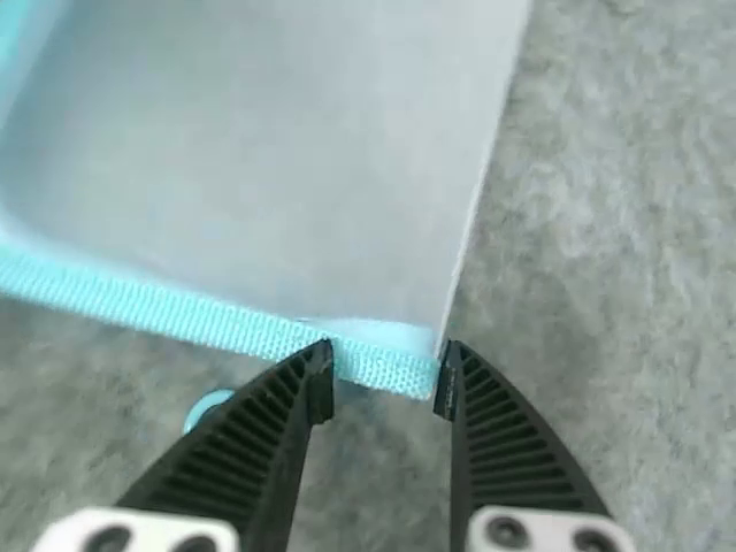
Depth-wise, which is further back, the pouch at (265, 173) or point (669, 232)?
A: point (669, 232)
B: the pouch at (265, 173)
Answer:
A
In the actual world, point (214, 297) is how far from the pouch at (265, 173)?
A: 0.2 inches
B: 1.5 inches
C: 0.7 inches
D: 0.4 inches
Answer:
B
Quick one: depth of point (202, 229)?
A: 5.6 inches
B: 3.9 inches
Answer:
A
